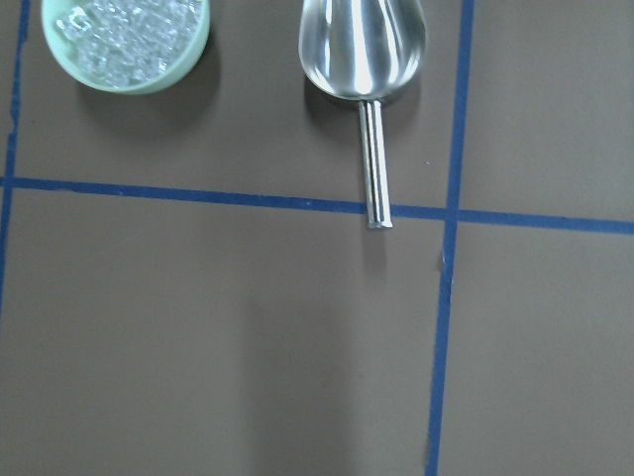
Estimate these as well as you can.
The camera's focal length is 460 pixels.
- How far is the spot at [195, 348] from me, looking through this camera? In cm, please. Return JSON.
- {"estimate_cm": 39.9}
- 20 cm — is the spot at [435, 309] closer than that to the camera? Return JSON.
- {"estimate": false}
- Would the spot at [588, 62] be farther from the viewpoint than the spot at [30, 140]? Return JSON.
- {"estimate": false}
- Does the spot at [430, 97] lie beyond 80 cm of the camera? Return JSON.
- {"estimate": false}
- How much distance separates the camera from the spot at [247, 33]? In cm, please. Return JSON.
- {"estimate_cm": 39.9}
